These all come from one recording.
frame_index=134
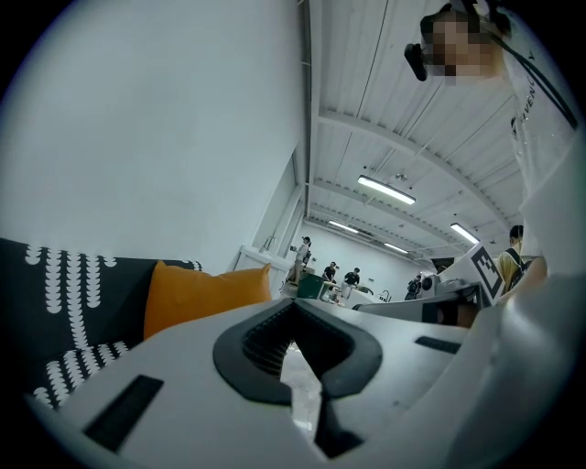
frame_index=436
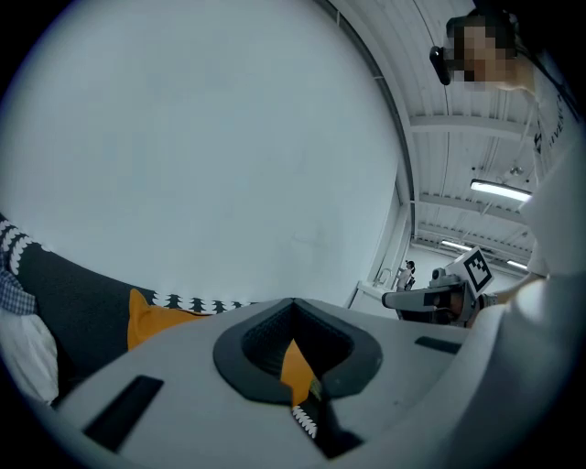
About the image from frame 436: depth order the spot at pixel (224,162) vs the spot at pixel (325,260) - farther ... the spot at pixel (325,260)
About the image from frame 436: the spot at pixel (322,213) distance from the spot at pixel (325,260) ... 10.2 in
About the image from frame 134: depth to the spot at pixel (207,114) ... 17.9 in
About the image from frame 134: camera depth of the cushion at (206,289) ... 16.2 in
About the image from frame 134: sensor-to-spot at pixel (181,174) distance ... 19.0 in
